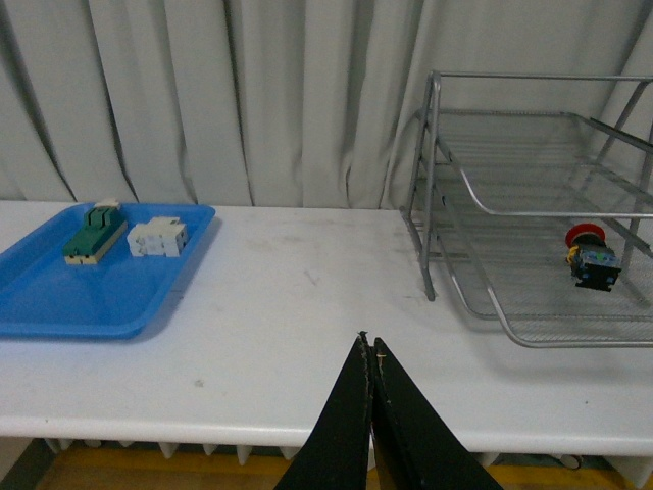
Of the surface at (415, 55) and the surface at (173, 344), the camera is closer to the surface at (173, 344).
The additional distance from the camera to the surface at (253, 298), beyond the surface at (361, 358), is 45 centimetres.
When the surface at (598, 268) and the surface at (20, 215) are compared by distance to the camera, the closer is the surface at (598, 268).
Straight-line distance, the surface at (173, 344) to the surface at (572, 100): 68 centimetres.
